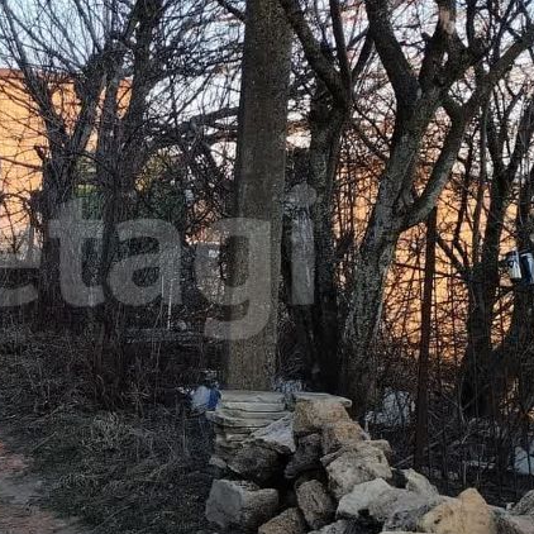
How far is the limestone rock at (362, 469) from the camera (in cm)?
443.4
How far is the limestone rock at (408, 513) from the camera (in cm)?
385.7
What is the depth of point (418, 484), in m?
4.275
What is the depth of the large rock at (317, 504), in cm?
456.2
